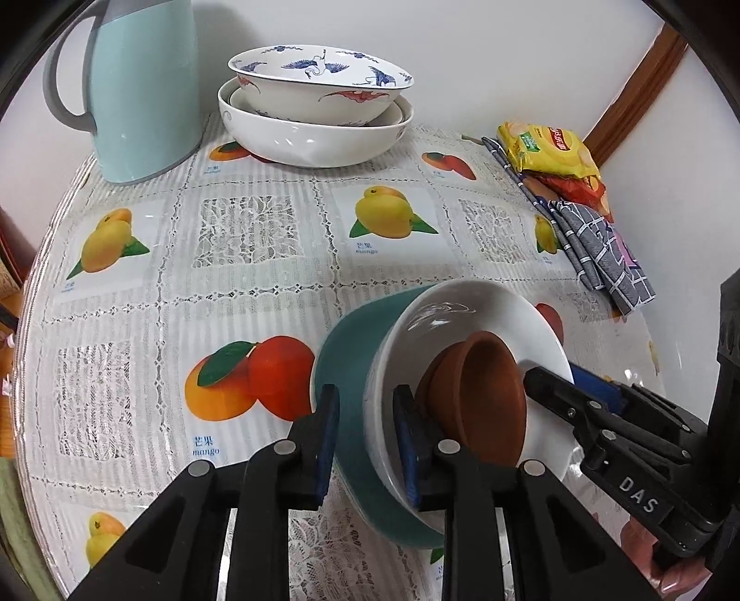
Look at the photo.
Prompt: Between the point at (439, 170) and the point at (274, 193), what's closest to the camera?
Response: point at (274, 193)

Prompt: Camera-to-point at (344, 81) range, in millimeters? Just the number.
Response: 247

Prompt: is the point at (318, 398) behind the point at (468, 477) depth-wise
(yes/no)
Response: yes

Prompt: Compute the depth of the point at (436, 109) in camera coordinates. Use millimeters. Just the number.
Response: 355

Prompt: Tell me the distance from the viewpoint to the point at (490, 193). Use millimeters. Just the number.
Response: 316

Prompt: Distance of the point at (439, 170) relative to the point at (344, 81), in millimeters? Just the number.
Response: 163

